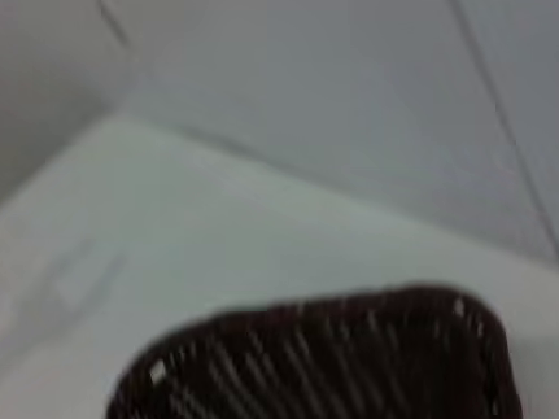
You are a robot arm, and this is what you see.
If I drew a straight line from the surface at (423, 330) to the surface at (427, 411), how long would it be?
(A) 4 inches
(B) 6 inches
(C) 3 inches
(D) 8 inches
(C)
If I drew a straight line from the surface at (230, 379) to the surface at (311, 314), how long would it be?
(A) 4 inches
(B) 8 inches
(A)
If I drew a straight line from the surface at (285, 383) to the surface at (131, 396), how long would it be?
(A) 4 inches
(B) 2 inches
(A)
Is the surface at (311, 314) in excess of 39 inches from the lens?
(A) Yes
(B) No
(B)
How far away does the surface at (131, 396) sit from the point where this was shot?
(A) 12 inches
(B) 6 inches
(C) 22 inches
(C)
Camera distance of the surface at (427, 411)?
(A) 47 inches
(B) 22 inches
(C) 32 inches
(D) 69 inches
(B)
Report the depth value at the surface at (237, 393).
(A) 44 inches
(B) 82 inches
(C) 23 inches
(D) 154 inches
(C)
